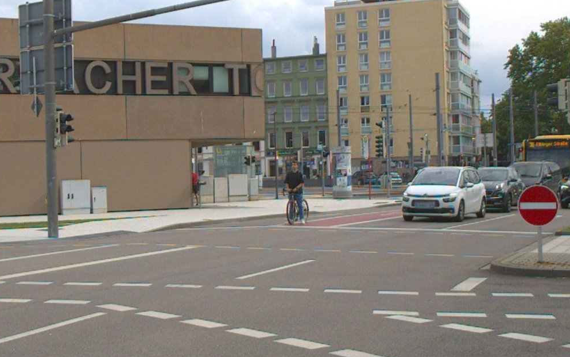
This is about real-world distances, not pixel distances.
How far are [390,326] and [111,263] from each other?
7.39 m

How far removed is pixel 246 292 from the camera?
11.6 meters

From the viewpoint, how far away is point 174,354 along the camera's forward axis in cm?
769

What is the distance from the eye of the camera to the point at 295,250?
1787cm

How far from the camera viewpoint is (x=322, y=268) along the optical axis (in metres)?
14.6

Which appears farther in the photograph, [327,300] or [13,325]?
[327,300]

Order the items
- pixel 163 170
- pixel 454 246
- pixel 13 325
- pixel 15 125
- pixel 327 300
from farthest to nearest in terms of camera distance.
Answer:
pixel 163 170, pixel 15 125, pixel 454 246, pixel 327 300, pixel 13 325

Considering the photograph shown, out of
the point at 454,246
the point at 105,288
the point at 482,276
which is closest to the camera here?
the point at 105,288

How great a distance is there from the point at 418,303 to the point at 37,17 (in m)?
17.0

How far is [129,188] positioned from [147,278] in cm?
2563

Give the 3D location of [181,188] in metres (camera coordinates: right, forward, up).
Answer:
(-4.41, 39.42, -0.43)

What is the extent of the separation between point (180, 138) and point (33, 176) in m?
6.52

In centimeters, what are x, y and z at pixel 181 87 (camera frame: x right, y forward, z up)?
(-447, 3974, 375)

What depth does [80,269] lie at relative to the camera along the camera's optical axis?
14321 mm

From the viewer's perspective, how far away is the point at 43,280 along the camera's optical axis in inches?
509

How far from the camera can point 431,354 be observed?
7.79 metres

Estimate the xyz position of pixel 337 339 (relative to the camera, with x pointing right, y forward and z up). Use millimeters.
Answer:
(470, 8445, -1381)

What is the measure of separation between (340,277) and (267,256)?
346 cm

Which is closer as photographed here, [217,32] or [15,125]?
[15,125]

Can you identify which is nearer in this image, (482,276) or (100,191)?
(482,276)

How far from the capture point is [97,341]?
8.28 m

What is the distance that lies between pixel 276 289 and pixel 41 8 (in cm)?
1531

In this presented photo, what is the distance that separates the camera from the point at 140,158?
38.6 metres
